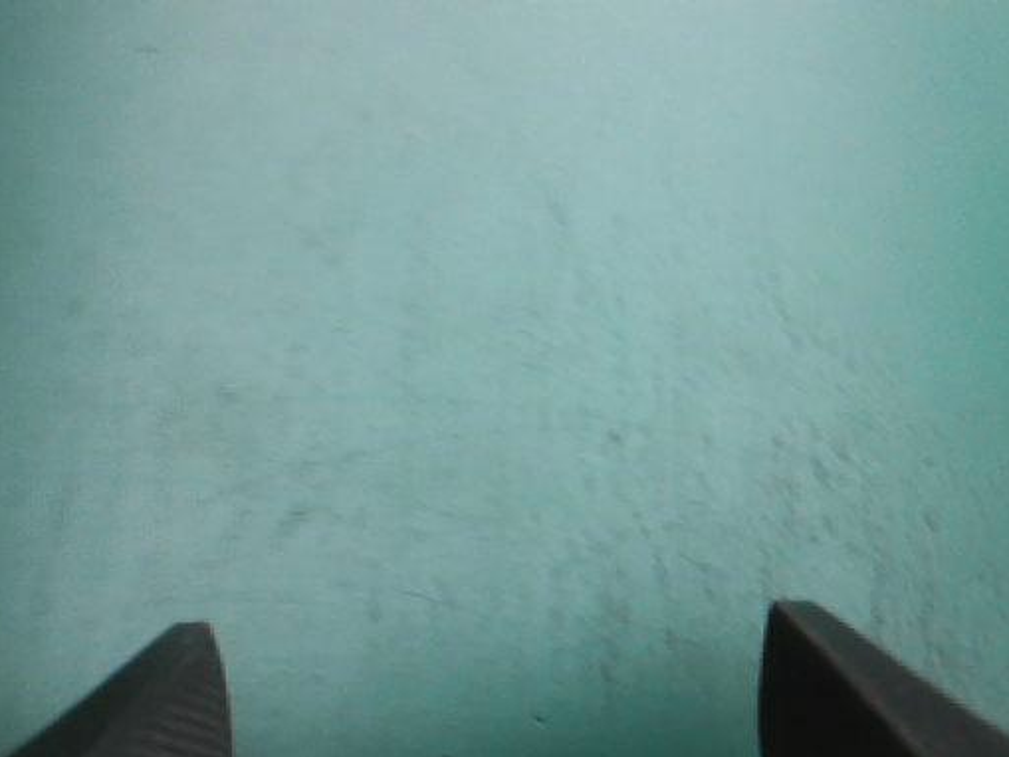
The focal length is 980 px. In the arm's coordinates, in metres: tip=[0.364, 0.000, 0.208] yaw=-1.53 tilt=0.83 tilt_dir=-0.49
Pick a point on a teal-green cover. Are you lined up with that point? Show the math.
Teal-green cover: at (490, 300)
Where the gripper would land, going straight down: (201, 732)
Offset right in the picture ~ 0.088 m
Offset up in the picture ~ 0.139 m
Picture right, in the arm's axes = (cos(yaw), sin(yaw)) = (cos(-1.53), sin(-1.53)) = (0.041, -0.999)
Picture up, in the arm's axes = (-sin(yaw), cos(yaw)) = (0.999, 0.041)
Move = offset right * picture right + offset up * picture up = 0.088 * (0.041, -0.999) + 0.139 * (0.999, 0.041) = (0.142, -0.082) m
Goal = tip + move = (0.364, 0.000) + (0.142, -0.082) = (0.506, -0.082) m
Length of the move = sqrt(0.142**2 + (-0.082)**2) = 0.164 m
Lined up (within 0.02 m)? 0.164 >= 0.02, so no
